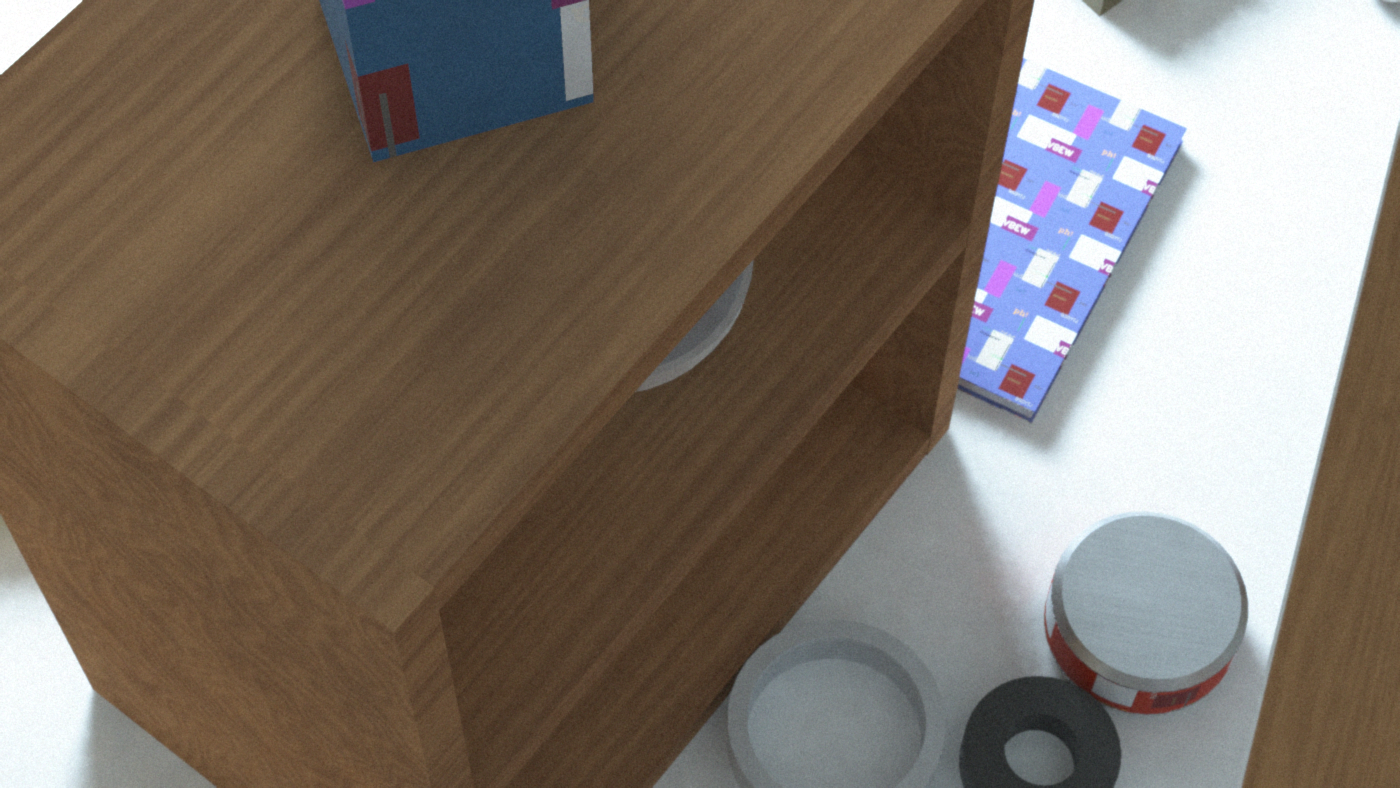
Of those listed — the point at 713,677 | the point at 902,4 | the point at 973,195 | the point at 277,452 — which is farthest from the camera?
the point at 713,677

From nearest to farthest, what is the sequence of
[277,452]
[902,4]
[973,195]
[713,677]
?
1. [277,452]
2. [902,4]
3. [973,195]
4. [713,677]

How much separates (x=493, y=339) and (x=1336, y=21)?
26.51 inches

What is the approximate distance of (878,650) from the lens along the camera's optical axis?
111.5cm

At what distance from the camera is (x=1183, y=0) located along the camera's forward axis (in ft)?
4.297

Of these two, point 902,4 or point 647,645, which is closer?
point 902,4

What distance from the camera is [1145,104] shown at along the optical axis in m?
1.279

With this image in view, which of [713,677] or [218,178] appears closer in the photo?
[218,178]

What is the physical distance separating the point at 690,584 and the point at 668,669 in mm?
41

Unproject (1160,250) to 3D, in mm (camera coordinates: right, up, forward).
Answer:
(220, 69, 1239)

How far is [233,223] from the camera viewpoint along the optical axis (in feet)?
2.611

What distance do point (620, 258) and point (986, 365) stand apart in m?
0.433

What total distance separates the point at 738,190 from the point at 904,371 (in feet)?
1.143

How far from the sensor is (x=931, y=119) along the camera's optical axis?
3.195 feet

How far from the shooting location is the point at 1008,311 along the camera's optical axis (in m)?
1.208

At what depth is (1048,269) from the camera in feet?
4.000

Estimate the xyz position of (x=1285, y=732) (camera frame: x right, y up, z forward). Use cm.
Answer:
(43.6, -25.2, 192.9)

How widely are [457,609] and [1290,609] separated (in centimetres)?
118.0

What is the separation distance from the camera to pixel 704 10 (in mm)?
836

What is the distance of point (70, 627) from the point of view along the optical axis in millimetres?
1052

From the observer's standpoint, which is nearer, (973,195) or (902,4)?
(902,4)

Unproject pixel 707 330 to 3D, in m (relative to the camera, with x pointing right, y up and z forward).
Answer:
(0.003, 0.024, 0.969)

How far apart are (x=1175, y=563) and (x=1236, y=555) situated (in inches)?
2.11
